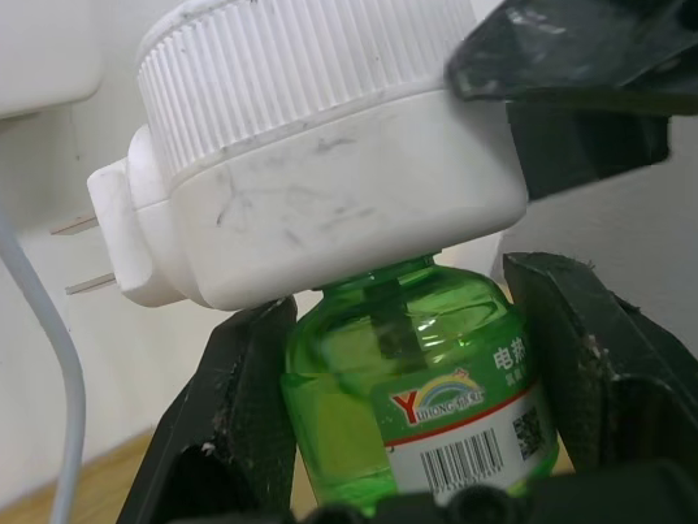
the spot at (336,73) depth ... 0.063 m.
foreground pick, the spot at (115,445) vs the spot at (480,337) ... The spot at (480,337).
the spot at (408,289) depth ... 0.077 m.
